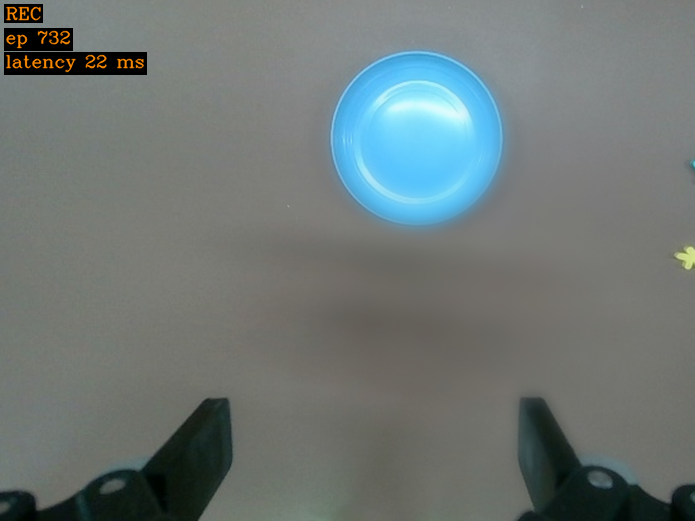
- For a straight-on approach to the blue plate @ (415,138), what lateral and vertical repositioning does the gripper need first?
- Move 2 cm to the right and 12 cm up.
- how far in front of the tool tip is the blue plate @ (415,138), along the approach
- The blue plate @ (415,138): 42 cm.
